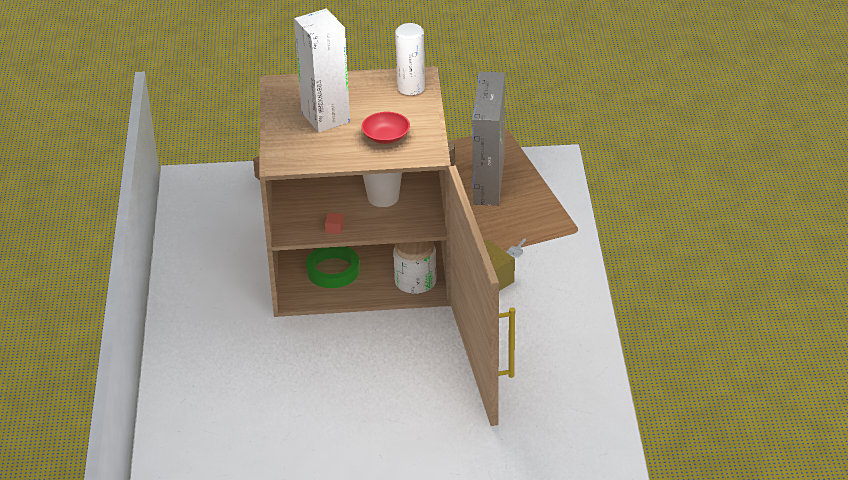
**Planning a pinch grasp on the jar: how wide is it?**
Around 0.08 metres, I'd say.

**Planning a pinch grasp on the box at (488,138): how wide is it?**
Around 0.06 metres, I'd say.

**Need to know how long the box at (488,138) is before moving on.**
It's 0.27 metres long.

